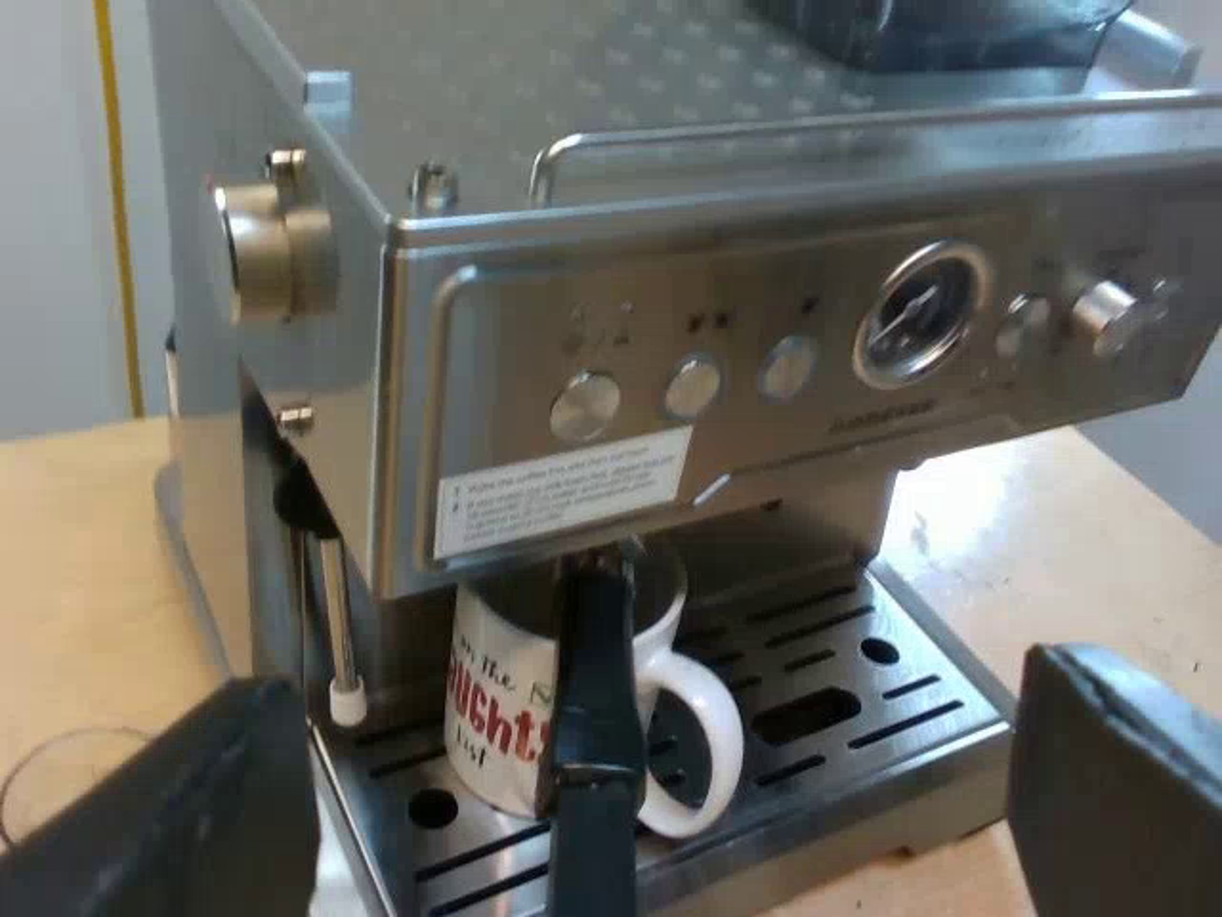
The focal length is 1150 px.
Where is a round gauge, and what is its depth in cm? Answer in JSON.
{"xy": [930, 297], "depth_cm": 31.5}
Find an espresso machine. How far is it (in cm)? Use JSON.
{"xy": [545, 277], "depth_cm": 23.8}
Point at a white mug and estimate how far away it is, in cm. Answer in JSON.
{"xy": [503, 658], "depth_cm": 38.7}
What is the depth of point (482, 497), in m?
0.27
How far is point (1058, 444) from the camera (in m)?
0.81
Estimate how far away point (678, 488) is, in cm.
30.5
